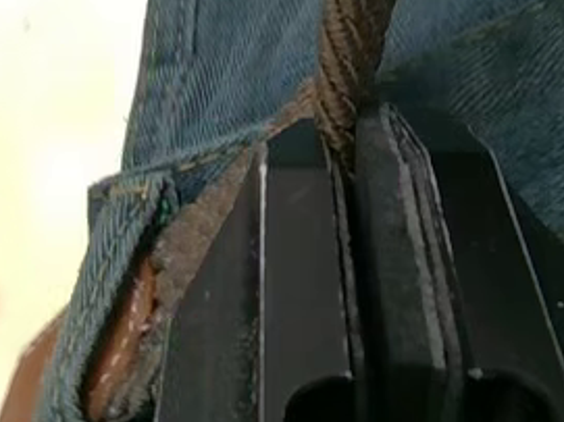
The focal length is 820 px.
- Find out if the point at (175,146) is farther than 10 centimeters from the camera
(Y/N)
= Y
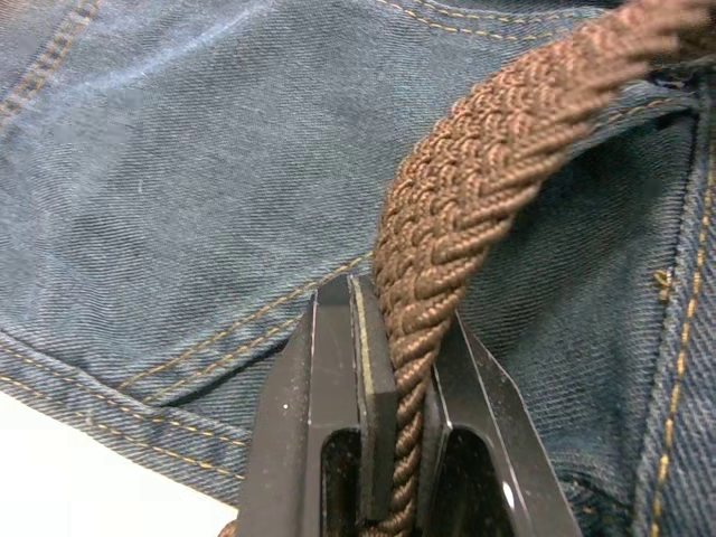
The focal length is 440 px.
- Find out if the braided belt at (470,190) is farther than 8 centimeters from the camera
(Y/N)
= N
